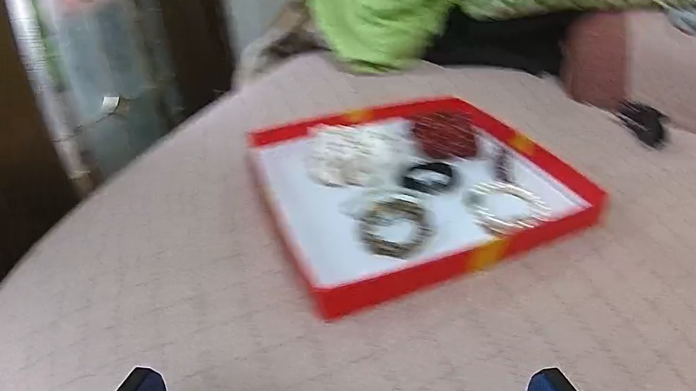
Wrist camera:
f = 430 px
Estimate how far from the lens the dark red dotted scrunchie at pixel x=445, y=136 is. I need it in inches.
Approximately 16.0 in
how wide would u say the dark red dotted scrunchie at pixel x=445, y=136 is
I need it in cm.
Approximately 6.3 cm
